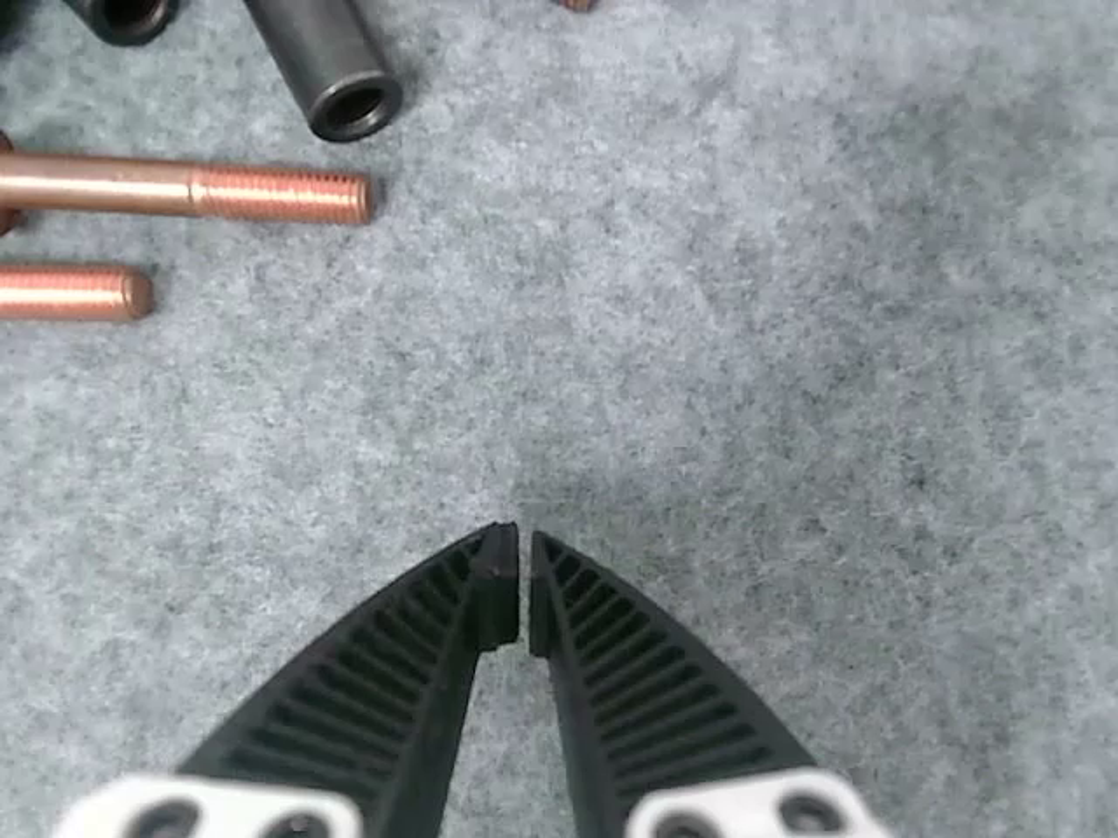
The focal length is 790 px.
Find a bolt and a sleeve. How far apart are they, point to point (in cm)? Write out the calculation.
Bolt: at (184, 185), depth: about 13.6 cm
Sleeve: at (324, 67), depth: about 13.3 cm
Offset in the image plane: about 3.1 cm
Depth offset = 13.6 - 13.3 = 0.3 cm
Straight-line distance = sqrt(offset in the image plane^2 + depth offset^2) = sqrt(3.1^2 + 0.3^2) = 3.1 cm
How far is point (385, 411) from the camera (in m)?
0.142
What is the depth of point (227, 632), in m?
0.137
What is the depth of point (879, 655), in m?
0.137
